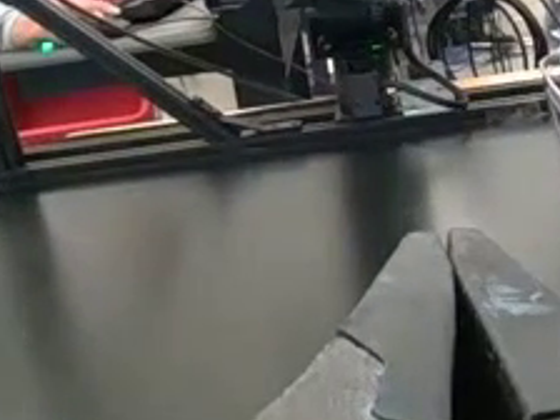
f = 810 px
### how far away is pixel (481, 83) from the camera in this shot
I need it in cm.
82.6 centimeters

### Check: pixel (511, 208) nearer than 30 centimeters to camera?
no

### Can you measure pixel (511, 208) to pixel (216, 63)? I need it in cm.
67.0 centimeters

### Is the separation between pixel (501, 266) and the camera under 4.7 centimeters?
no

